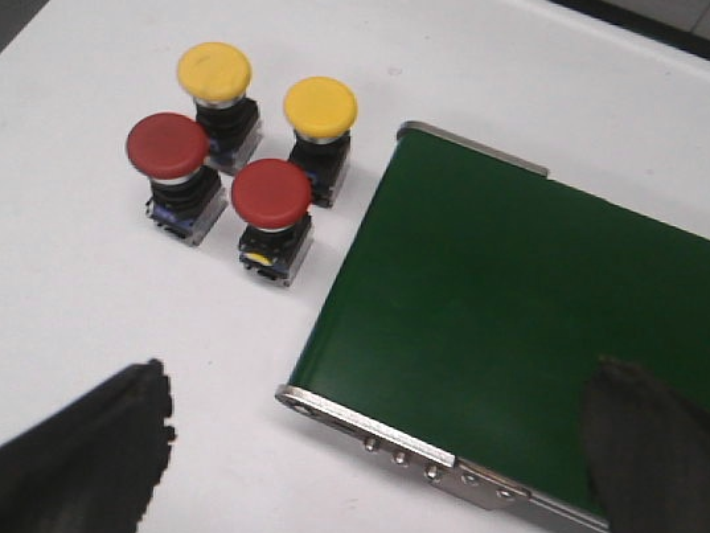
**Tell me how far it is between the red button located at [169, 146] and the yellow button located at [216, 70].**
2.1 in

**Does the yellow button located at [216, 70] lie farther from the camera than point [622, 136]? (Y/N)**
N

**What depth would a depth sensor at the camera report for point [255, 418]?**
13.6 in

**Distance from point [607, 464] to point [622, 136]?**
15.0 in

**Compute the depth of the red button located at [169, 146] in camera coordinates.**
12.6 in

